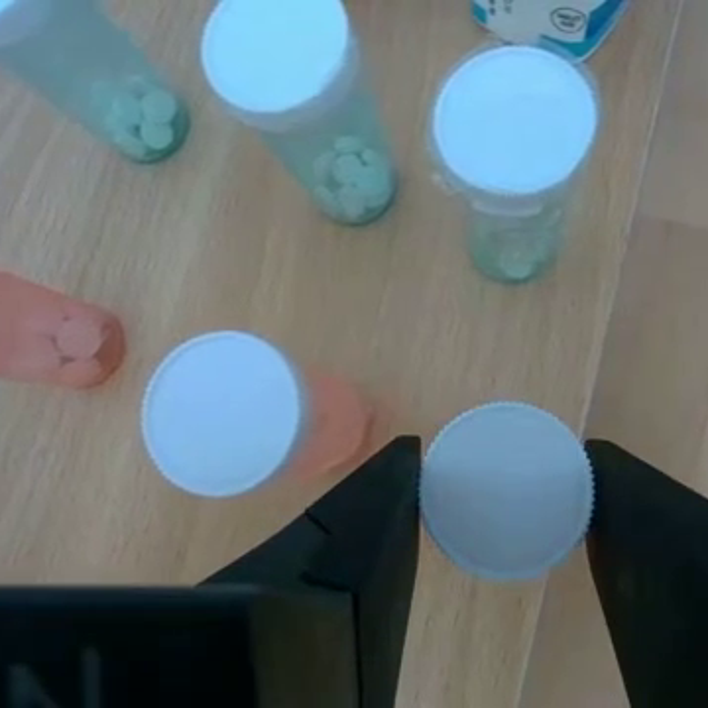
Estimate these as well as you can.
Input: how far and which way, in camera directions (left/right, up/down, forward/back), is the bottle at column 52, row 40 from the smooth white cap at column 227, row 392?
[A] 0.04 m right, then 0.07 m down, then 0.03 m forward
[B] 0.04 m right, then 0.07 m up, then 0.03 m forward
[C] 0.04 m left, then 0.07 m up, then 0.03 m forward
[D] 0.04 m left, then 0.07 m down, then 0.03 m forward
Output: [C] 0.04 m left, then 0.07 m up, then 0.03 m forward
Input: Is the 0.04 m opening of the gripper too small for the smooth white cap at column 227, row 392?
[A] No
[B] Yes
Output: [A] No
